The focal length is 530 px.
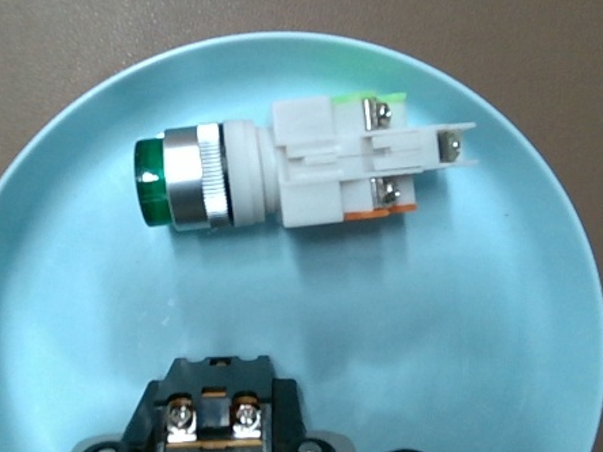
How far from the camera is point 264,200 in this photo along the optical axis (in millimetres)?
128

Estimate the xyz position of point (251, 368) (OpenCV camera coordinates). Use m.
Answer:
(-0.014, 0.041, 0.150)

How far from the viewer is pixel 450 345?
0.166m

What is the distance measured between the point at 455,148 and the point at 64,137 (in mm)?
101

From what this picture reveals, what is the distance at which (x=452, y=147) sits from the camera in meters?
0.130

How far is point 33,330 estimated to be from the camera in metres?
0.148

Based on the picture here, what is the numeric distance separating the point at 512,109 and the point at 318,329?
9.0 centimetres

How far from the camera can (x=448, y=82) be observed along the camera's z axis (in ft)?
0.468

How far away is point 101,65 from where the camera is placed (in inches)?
5.86

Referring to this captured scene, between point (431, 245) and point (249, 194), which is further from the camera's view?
point (431, 245)

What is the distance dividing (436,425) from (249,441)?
0.067 m

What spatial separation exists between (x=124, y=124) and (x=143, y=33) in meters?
0.029

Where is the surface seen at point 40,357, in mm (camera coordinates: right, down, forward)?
(-77, 39, 150)

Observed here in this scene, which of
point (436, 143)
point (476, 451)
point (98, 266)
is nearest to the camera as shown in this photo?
point (436, 143)

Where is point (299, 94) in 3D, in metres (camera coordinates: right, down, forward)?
(-0.001, -0.037, 0.148)

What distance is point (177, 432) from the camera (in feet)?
0.426

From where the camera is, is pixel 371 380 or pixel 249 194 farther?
pixel 371 380

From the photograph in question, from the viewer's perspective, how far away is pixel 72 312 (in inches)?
5.92

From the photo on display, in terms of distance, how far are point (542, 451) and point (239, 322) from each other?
100 mm

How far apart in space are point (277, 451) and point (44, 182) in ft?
0.308

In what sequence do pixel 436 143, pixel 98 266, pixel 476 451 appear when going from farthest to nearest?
1. pixel 476 451
2. pixel 98 266
3. pixel 436 143

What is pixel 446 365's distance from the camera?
167mm

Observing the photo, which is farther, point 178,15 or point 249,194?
point 178,15
